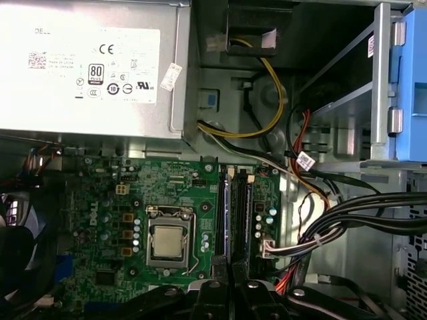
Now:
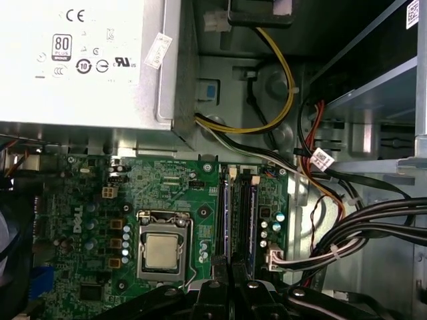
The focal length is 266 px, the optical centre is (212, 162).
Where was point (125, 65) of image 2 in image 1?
[145, 87]
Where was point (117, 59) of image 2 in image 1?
[139, 83]
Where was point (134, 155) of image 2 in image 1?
[143, 157]
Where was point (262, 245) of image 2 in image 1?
[257, 236]
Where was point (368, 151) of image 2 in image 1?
[351, 152]
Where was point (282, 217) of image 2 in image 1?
[274, 211]
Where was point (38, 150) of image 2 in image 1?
[58, 152]
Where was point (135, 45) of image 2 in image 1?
[153, 72]
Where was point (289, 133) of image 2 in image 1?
[281, 137]
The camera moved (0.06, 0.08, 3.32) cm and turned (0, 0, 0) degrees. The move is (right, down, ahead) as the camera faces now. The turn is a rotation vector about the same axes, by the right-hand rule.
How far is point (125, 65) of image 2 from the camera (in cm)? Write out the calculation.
In image 1: (145, 87)
Lens distortion: small
Without the rotation = (145, 87) rotated by (0, 0, 0) degrees = (145, 87)
Disparity in y = 87 − 65 = 22 px
Pixels from centre = 87 − 162 = -75 px
Depth = (focal length × move down − pixels from centre × move ahead) ÷ disparity = (266 × 0.08 − (-75) × 3.32) ÷ 22 = (21.28 − (-249)) ÷ 22 = 270.28 ÷ 22 = 12.3 cm
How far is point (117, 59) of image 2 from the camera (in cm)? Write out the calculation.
In image 1: (139, 83)
Lens distortion: small
Without the rotation = (139, 83) rotated by (0, 0, 0) degrees = (139, 83)
Disparity in y = 83 − 59 = 24 px
Pixels from centre = 83 − 162 = -79 px
Depth = (focal length × move down − pixels from centre × move ahead) ÷ disparity = (266 × 0.08 − (-79) × 3.32) ÷ 24 = (21.28 − (-262.28)) ÷ 24 = 283.56 ÷ 24 = 11.8 cm
